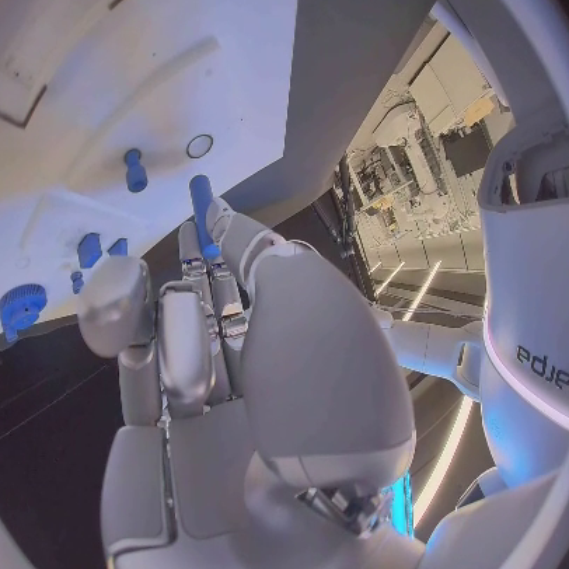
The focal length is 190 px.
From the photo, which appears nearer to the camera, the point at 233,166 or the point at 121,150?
the point at 121,150

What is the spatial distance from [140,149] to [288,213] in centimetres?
50.2

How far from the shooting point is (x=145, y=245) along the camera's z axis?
19.9 centimetres

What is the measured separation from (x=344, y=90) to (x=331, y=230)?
1.722 feet

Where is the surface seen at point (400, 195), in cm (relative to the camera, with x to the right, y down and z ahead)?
(174.2, -104.6, 243.0)

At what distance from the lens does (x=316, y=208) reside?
2.166 feet

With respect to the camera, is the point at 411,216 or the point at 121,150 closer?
the point at 121,150

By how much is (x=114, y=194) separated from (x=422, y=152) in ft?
8.758

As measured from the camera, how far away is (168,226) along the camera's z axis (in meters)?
0.204

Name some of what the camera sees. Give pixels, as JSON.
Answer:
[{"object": "board", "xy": [103, 62]}, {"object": "blue peg", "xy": [199, 213]}]

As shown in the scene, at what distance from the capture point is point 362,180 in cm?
257.1

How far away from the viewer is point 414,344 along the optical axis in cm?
36.1

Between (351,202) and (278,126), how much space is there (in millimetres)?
492

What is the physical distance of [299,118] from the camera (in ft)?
0.572

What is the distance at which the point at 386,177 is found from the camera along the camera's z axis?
246.6 cm

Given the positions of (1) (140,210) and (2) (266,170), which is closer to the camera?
(1) (140,210)

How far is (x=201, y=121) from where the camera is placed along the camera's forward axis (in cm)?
10.6

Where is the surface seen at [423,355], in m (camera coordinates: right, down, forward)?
(0.306, 0.122, 0.342)
